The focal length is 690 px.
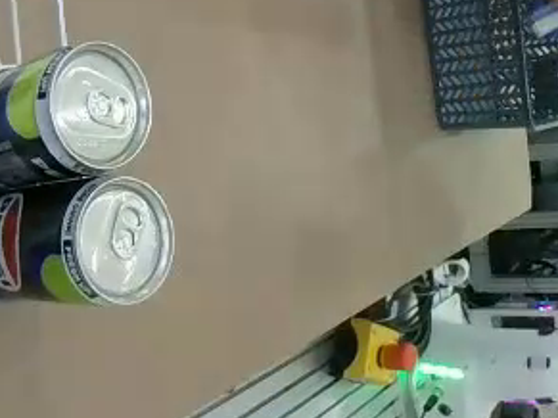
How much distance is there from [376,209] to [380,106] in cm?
11.6

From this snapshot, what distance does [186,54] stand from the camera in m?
0.531

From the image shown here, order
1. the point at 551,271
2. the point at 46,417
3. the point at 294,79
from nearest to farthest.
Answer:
the point at 46,417
the point at 294,79
the point at 551,271

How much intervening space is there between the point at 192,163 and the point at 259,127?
88mm

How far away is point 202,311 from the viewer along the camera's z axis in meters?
0.530

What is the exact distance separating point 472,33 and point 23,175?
0.644m

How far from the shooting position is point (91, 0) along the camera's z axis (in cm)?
45.8

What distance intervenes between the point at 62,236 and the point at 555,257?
2845mm

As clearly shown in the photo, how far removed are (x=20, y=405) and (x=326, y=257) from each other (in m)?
0.343

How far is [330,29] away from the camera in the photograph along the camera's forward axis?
68.7 cm

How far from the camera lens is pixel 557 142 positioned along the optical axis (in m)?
2.722

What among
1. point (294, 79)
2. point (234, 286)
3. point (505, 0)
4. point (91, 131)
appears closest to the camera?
point (91, 131)

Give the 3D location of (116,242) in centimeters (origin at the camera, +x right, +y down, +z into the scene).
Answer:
(-7.0, 1.3, 29.1)

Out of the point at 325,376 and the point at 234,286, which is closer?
the point at 234,286

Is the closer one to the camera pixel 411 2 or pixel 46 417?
pixel 46 417

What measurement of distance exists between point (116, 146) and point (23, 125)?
41 mm

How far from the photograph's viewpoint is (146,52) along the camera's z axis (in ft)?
1.636

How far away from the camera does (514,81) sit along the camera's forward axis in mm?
786

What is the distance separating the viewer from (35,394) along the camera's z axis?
410 millimetres

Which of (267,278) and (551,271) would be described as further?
(551,271)

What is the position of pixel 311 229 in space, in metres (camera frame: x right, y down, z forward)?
(0.030, 0.019, 0.648)

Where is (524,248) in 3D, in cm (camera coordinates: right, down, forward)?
(107.6, 16.4, 291.0)

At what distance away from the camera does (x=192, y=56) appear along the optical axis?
21.07 inches
